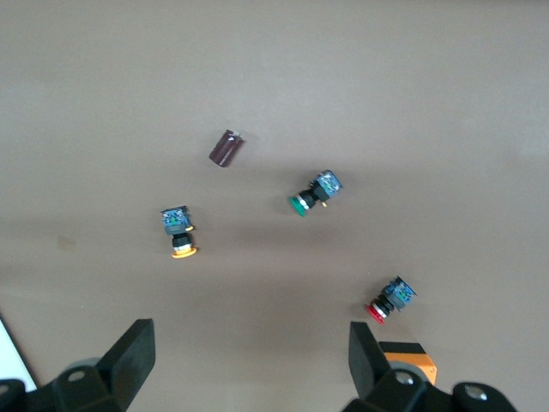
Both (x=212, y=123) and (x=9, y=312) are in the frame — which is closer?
(x=212, y=123)

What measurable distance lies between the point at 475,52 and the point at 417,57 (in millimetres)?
85

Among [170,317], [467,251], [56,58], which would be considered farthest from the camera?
[170,317]

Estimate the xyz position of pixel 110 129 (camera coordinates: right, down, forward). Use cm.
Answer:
(-25.9, -12.2, 51.3)

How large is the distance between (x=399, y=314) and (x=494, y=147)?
1.022ft

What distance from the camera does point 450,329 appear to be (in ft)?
1.89

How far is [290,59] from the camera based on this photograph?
1.595 feet

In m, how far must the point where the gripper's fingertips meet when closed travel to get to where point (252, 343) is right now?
0.46

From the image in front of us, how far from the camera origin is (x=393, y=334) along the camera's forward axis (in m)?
0.58

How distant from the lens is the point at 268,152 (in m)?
0.52

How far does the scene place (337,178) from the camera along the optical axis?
522 millimetres

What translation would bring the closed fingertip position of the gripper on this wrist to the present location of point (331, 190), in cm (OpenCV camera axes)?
(9.3, -8.4, 33.6)

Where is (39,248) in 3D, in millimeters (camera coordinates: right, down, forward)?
(-402, 70, 558)

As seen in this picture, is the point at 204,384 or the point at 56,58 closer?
the point at 56,58

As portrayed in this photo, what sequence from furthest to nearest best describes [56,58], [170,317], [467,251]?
[170,317]
[467,251]
[56,58]

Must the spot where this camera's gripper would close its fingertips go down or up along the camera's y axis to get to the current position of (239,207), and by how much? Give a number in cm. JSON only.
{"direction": "up", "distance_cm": 6.0}

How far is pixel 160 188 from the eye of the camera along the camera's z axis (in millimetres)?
532

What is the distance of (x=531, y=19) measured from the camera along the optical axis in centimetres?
46.9

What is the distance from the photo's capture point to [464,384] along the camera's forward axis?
100mm

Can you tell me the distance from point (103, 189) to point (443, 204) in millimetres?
547

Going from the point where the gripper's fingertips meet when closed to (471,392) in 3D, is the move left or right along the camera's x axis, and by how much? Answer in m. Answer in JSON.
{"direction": "right", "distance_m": 0.067}

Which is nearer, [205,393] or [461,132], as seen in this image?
[461,132]

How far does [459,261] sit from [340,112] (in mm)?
317

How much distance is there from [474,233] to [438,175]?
0.386 ft

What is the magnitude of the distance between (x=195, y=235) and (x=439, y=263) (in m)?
0.41

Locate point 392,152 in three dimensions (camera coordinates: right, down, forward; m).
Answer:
(0.179, -0.085, 0.512)

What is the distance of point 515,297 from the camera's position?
561mm
